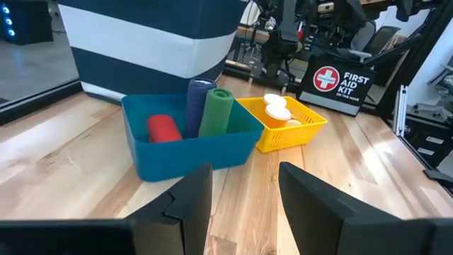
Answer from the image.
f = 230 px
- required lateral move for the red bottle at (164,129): left
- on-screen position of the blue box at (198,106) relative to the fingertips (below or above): above
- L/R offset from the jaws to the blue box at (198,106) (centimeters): left by 5.4
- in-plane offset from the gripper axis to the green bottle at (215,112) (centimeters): left by 2.8, down by 2.8
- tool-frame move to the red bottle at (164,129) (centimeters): left by 10.3, down by 5.8, forward by 21.8
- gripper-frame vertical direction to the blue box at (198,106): down
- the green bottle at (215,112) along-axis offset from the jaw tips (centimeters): 20.3
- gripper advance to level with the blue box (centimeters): 23.4
